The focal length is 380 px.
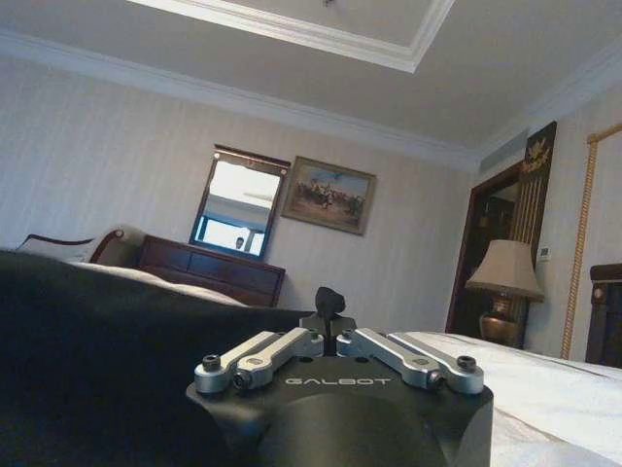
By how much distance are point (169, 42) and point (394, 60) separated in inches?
73.56

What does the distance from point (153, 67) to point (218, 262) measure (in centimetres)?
208.3

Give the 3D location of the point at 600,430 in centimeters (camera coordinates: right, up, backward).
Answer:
(35.3, -23.4, -45.6)

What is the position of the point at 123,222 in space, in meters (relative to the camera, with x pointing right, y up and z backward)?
(-1.680, 0.131, -3.491)

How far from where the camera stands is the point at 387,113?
3449mm

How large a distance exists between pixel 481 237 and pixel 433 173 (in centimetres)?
75.7

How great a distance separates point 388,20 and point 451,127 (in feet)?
4.15

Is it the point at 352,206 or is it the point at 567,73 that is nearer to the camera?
the point at 567,73

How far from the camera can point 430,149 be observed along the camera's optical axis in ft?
12.27

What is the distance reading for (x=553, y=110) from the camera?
8.650 ft

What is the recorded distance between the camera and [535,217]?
250.5cm

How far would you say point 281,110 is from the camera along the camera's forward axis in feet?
12.21

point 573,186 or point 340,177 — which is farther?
point 340,177

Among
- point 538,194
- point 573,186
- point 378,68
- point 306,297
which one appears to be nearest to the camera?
point 573,186

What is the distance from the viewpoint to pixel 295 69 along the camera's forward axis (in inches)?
123.70

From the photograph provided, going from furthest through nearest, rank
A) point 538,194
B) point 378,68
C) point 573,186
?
point 378,68, point 538,194, point 573,186

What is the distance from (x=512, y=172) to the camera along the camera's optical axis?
297.3cm

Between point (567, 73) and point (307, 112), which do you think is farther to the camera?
point (307, 112)

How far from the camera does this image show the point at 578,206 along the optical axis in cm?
215.1

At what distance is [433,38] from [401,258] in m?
1.86

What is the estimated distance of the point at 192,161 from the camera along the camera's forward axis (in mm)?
3607

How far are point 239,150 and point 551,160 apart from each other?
251.0cm

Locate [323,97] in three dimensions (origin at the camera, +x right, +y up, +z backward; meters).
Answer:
(0.150, 1.263, -3.465)
